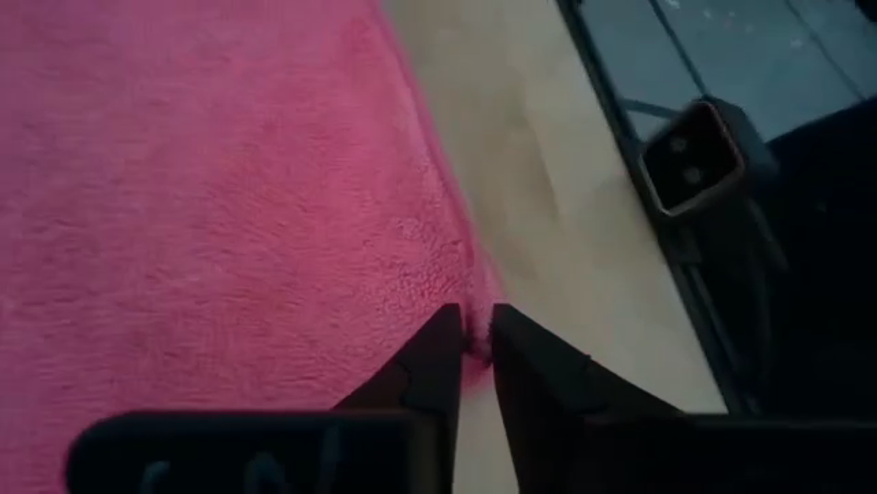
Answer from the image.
What is the projected distance from the fingertips to the pink towel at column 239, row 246 along the approach direction?
Answer:
4.0 cm
Sideways adjustment for the pink towel?
Answer:
left 7.7 cm
